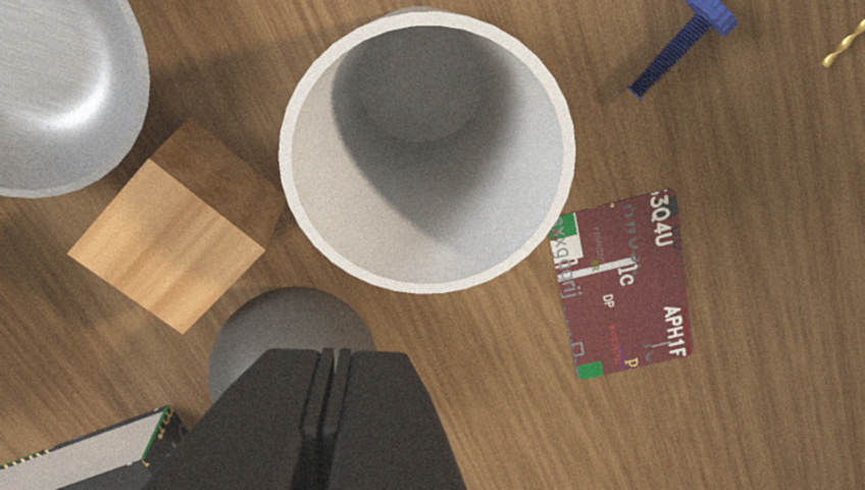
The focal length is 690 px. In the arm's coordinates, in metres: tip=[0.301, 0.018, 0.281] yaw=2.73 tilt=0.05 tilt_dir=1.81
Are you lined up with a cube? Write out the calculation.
Cube: at (183, 227)
Spot straight below the gripper: (380, 77)
Gap right in the picture ≈ -0.065 m
Gap up in the picture ≈ -0.041 m
Picture right, in the arm's axes = (cos(yaw), sin(yaw)) = (cos(2.73), sin(2.73)) = (-0.916, 0.400)
Picture up, in the arm's axes = (-sin(yaw), cos(yaw)) = (-0.400, -0.916)
Move = gap right · picture right + gap up · picture up = -0.065 · (-0.916, 0.400) + (-0.041) · (-0.400, -0.916) = (0.076, 0.012) m
Goal = tip + move = (0.301, 0.018) + (0.076, 0.012) = (0.377, 0.030) m
Distance to move = √(0.076² + 0.012²) = 0.077 m
Lined up (within 0.02 m)? 0.077 ≥ 0.02, so no
